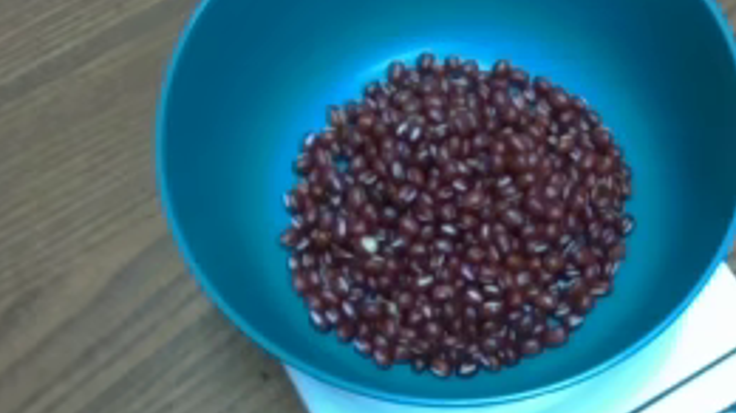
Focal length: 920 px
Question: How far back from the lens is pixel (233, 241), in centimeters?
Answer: 29.6 centimeters

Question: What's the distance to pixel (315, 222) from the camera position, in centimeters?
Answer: 31.7 centimeters

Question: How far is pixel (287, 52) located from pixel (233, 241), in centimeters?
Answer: 6.9 centimeters

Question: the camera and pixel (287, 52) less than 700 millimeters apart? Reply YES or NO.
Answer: YES

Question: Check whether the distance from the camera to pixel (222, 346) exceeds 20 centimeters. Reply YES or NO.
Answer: YES

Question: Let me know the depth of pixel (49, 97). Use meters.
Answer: 0.413 meters

